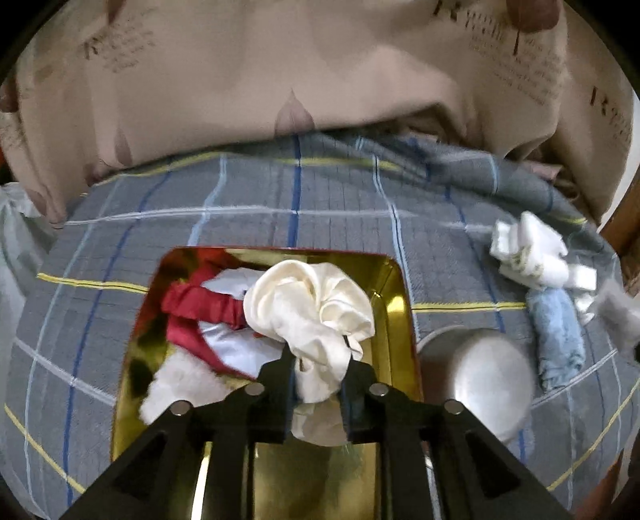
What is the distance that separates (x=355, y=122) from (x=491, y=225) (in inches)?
9.01

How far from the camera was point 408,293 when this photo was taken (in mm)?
210

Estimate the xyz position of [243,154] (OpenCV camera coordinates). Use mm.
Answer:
(-101, -171, 304)

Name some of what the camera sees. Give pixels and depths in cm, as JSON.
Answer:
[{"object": "cream satin cloth", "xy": [312, 308], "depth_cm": 12.1}]

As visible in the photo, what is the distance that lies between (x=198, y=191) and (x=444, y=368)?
1.055ft

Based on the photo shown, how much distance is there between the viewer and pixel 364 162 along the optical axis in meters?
0.300

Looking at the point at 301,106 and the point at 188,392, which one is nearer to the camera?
the point at 188,392

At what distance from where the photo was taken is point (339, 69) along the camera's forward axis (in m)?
0.224

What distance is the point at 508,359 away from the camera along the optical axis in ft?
0.425

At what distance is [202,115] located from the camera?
0.789ft

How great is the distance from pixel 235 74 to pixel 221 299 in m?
0.262

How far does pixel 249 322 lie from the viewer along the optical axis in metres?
0.134

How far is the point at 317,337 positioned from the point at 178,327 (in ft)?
0.344

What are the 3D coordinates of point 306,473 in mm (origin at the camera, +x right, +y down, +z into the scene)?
(-6, 130, 123)

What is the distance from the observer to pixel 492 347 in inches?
5.34

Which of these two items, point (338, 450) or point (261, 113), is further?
point (261, 113)

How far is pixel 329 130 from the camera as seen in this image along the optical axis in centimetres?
28.9

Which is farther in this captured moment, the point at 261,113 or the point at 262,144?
the point at 262,144
